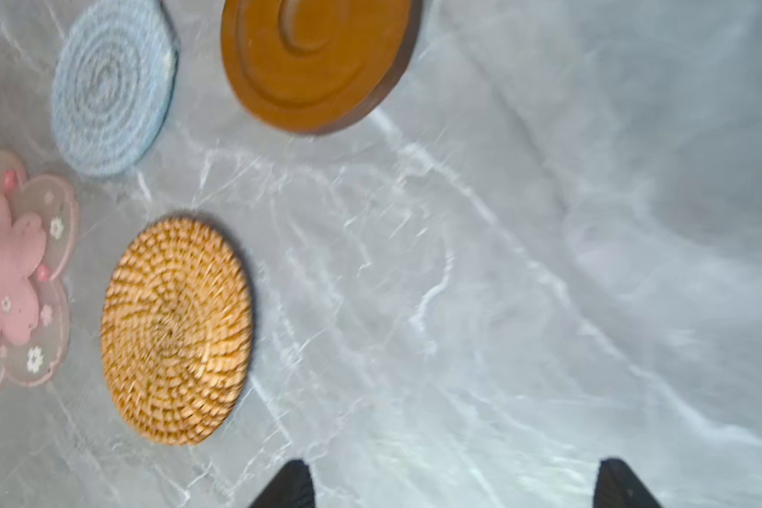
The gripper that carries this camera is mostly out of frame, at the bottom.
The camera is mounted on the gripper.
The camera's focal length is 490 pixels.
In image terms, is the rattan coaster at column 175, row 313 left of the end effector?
Yes
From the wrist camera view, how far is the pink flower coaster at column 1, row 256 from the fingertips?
About 37.1 cm
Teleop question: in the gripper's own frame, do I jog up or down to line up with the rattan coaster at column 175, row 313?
Down
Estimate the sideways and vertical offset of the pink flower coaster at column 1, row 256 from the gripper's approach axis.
Left by 29.7 cm / down by 8.1 cm
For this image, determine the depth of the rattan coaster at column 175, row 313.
About 25.4 cm
